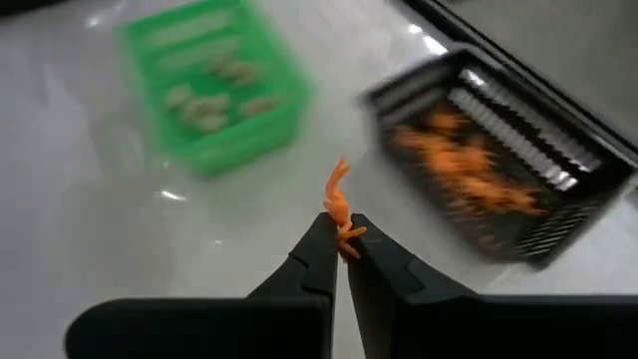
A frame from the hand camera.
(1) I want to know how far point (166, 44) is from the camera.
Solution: 29.4cm
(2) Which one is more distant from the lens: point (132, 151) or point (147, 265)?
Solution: point (132, 151)
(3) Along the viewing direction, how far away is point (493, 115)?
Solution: 27.2cm
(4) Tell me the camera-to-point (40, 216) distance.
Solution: 24.5cm
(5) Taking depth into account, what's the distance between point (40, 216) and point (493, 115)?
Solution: 37.0cm
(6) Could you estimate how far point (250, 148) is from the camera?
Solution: 26.0cm
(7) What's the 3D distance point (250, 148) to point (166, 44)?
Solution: 13.3cm
